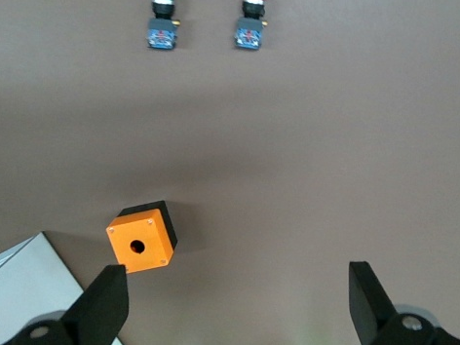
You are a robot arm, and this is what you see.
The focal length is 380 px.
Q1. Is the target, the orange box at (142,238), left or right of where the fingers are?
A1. left

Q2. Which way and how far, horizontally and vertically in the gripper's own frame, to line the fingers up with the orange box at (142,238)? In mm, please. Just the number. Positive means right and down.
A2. (-159, 135)

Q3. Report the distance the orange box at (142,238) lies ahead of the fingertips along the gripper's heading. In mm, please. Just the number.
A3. 364

